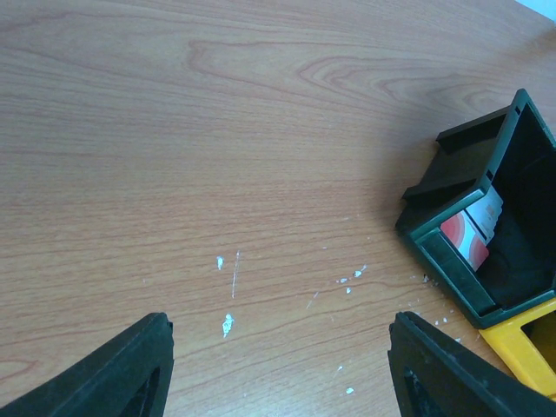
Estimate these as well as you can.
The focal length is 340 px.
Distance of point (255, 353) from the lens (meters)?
0.215m

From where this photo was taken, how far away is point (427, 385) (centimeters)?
7.5cm

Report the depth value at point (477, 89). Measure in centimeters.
42.1cm

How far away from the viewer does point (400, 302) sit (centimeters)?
28.7cm

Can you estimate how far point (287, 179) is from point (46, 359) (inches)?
7.0in

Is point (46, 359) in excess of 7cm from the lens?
yes

